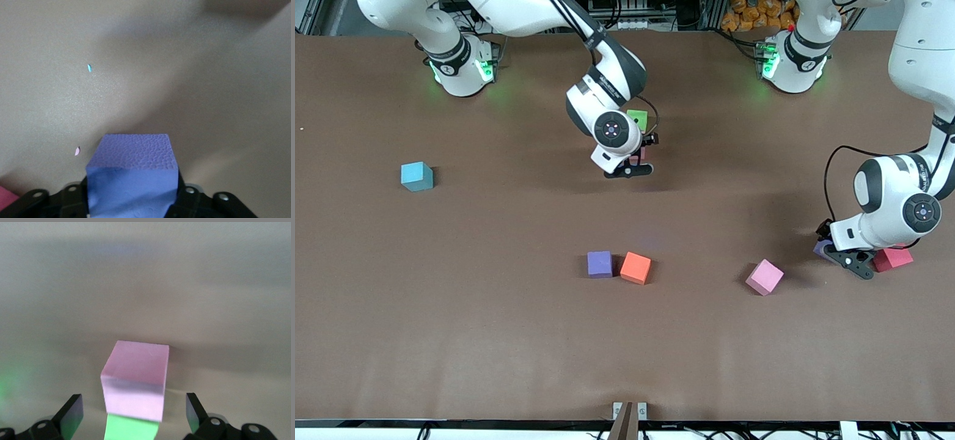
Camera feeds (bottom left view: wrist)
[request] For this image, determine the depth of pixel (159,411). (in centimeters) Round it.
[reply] ~18cm.
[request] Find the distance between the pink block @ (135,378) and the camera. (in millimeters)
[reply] ~161mm.
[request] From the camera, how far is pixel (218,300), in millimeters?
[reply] ~173mm.
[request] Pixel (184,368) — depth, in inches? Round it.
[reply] ~9in.
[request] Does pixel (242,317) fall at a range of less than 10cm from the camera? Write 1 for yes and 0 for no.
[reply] 0
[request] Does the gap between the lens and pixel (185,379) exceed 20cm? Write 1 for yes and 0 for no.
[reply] 1
